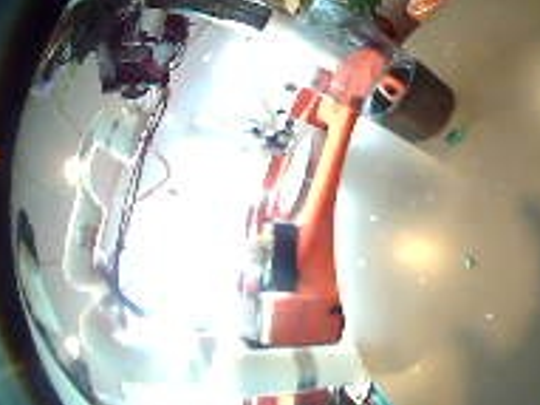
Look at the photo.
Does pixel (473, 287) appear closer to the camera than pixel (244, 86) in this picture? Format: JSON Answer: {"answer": true}
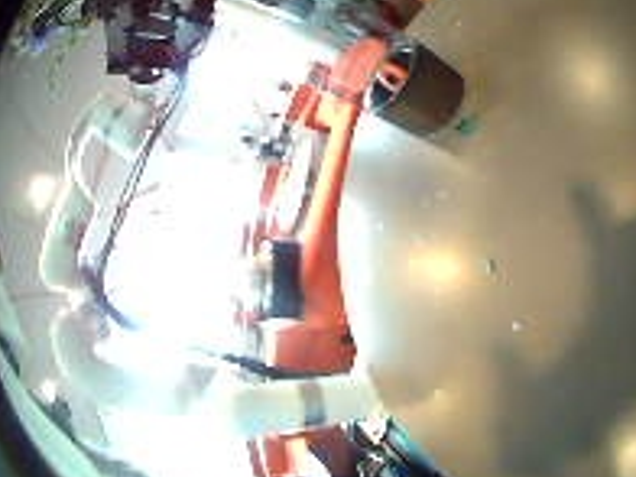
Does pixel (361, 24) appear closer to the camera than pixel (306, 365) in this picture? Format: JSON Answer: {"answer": true}
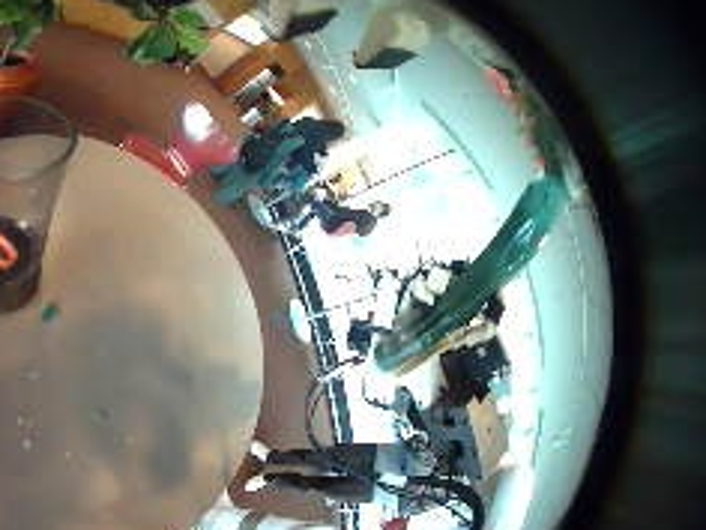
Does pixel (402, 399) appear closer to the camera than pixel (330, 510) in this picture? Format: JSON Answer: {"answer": true}
